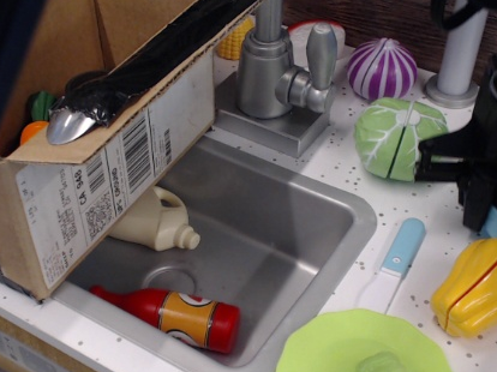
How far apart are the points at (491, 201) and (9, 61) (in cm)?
39.9
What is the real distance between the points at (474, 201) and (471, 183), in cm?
1.5
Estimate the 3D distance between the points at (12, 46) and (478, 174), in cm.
35.2
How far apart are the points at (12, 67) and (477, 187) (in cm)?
35.3
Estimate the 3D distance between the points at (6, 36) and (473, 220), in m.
0.381
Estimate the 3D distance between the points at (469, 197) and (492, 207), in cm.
3.9
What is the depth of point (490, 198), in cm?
49.0
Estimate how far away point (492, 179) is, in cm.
44.9
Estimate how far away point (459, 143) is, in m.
0.443
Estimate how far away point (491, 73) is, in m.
0.429
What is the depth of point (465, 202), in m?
0.462
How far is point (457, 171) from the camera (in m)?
0.453
